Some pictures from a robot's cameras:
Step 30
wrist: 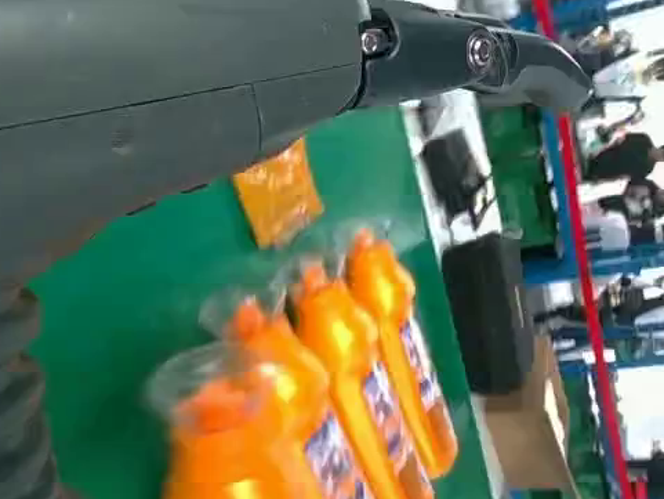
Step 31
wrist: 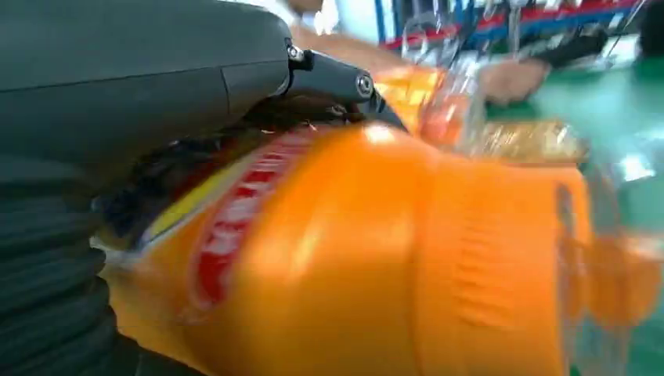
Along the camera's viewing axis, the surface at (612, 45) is 23.4 inches out.
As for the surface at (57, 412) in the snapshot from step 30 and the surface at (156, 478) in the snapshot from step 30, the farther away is the surface at (156, 478) in the snapshot from step 30.
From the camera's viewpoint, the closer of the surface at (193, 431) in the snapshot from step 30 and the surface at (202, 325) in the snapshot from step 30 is the surface at (193, 431) in the snapshot from step 30.
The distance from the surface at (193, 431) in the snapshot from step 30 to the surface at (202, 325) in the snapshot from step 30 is 3.9 inches.
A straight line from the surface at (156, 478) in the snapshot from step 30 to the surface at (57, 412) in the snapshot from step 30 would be 3.2 inches long.
